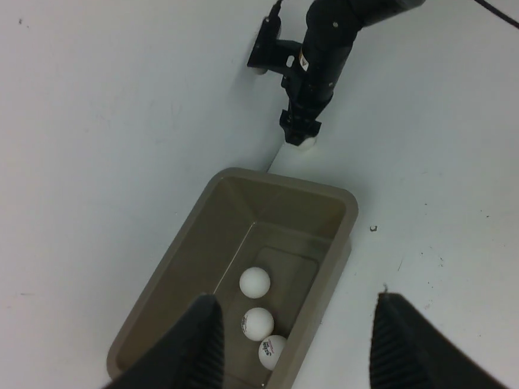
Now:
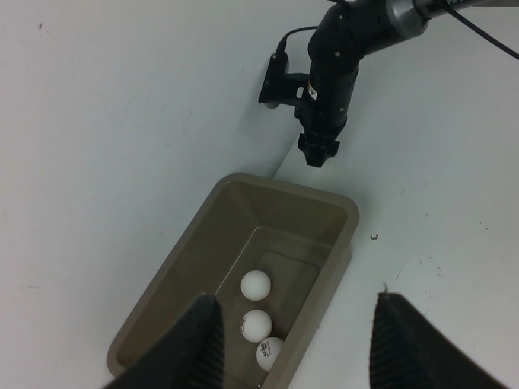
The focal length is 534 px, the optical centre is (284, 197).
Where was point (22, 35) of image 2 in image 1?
[3, 34]
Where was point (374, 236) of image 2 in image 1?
[373, 228]
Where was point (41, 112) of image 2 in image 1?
[26, 114]
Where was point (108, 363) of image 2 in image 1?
[108, 366]
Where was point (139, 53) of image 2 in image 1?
[125, 48]
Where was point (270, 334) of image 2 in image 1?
[272, 332]
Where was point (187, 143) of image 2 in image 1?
[178, 140]
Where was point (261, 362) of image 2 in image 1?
[264, 361]
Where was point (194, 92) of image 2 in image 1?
[184, 87]
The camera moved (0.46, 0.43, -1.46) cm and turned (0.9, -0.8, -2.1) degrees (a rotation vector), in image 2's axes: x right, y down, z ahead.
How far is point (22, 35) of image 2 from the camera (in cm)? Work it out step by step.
In image 1: (3, 34)
Lens distortion: small
Corrected for the turn = (3, 34) rotated by (-0.9, 0.8, 2.1) degrees = (20, 34)
Parallax in x = 20 - 22 = -2 px, too small to triangulate
Depth ~ 48.2 cm
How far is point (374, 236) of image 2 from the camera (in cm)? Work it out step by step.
In image 1: (373, 228)
Lens distortion: small
Corrected for the turn = (373, 228) rotated by (-0.9, 0.8, 2.1) degrees = (379, 240)
Parallax in x = 379 - 374 = 5 px, too small to triangulate
Depth ~ 71.0 cm
